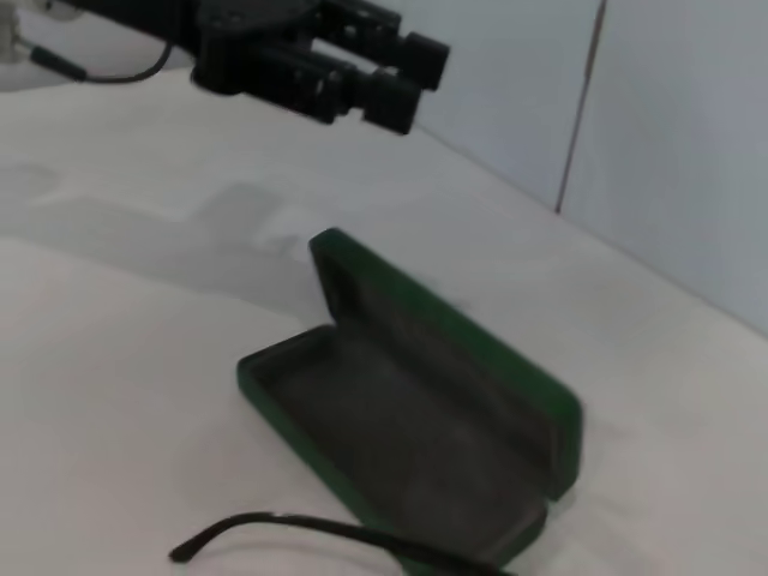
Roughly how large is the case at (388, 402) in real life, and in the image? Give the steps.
Actual span ≈ 14.8 cm
Edge pixels: (295, 337), (546, 512)
Span in pixels = sqrt((546 - 295)^2 + (512 - 337)^2) = 306 px
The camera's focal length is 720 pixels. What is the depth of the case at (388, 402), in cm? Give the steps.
Distance = focal length * actual span / span in pixels = 720 * 14.8 / 306 = 34.8 cm
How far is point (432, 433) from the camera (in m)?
0.330
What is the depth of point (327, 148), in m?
0.572
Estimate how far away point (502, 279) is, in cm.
45.3
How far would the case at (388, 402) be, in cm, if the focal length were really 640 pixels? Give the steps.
Distance = focal length * actual span / span in pixels = 640 * 14.8 / 306 = 31.0 cm
